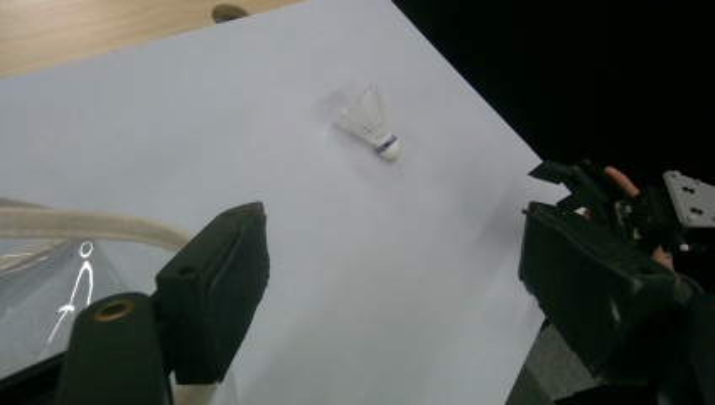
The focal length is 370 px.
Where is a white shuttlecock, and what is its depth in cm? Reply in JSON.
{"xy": [361, 120], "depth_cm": 38.4}
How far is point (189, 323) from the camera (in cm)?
6.5
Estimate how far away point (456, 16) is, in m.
0.662
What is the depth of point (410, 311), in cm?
35.6
